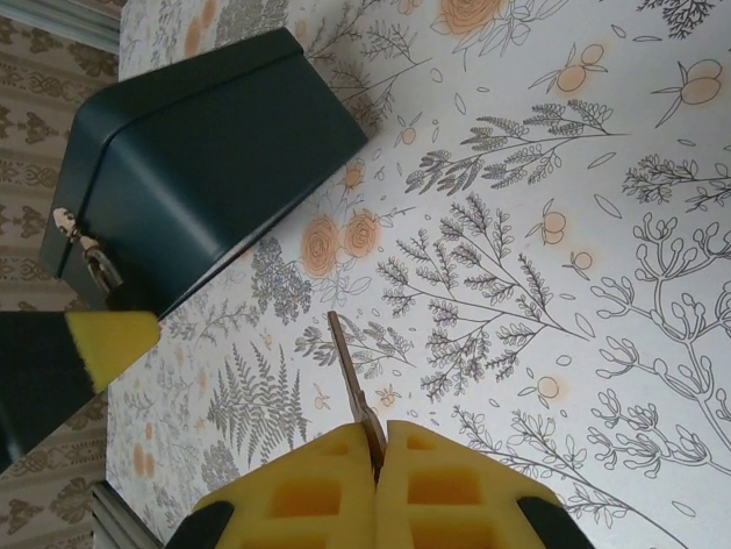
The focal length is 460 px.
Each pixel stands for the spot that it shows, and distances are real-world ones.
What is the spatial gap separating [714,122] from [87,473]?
2.841ft

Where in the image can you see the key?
(349, 372)

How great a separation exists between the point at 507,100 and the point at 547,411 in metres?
0.14

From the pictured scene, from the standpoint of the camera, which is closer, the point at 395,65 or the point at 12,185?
the point at 395,65

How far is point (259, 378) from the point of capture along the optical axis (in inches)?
14.11

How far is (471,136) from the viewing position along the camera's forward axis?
22.2 centimetres

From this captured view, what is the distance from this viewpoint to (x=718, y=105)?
0.494 ft

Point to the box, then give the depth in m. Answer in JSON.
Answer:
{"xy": [202, 157], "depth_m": 0.182}

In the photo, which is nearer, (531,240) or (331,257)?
(531,240)

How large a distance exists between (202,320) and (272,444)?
154 mm

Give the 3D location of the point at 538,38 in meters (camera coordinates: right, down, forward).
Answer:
(0.077, -0.104, 0.198)

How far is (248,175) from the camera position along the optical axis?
19.2 cm

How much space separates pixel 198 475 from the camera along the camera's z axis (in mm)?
435

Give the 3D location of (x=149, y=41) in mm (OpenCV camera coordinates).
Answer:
(-281, -303, 584)

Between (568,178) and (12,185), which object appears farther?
(12,185)

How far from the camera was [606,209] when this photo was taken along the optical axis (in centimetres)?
17.6

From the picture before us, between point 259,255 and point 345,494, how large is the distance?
0.31 m

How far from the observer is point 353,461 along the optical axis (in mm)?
74

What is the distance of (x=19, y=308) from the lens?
2.160ft
